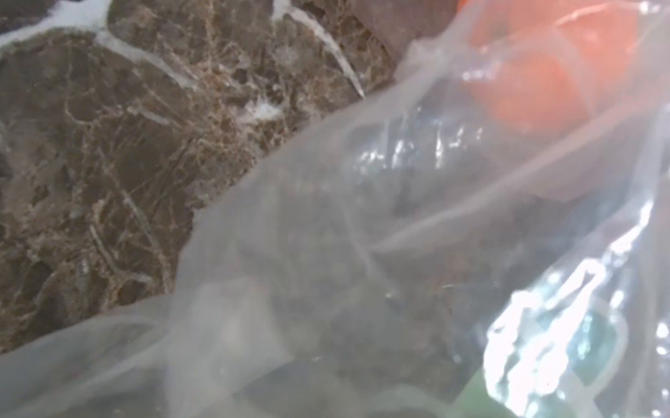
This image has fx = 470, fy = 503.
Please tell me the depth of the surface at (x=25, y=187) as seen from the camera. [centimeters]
Looks like 18.9cm.
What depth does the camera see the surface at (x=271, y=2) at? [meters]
It's 0.210m away.
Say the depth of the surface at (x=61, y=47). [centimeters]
Looks like 20.4cm.
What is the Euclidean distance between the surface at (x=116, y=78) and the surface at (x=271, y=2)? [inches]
About 2.4in.
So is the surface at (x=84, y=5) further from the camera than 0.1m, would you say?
yes
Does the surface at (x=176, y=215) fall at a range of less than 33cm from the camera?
yes
